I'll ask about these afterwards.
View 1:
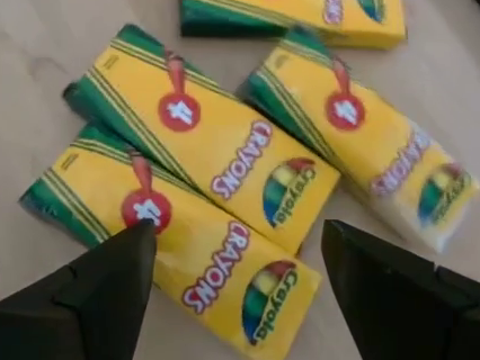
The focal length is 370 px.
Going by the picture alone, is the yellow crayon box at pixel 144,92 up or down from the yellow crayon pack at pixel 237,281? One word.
Up
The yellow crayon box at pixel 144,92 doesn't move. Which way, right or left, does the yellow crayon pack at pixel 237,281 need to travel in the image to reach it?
Left
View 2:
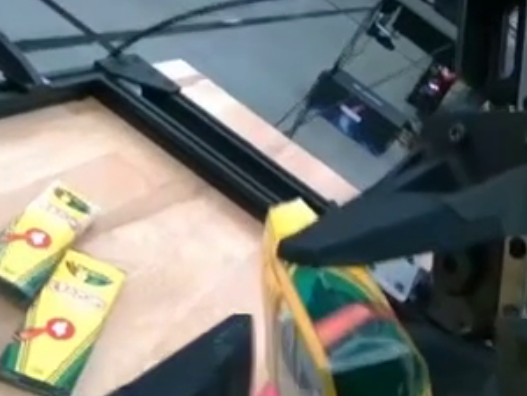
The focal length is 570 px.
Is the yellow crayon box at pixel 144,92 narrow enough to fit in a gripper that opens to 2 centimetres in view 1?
No
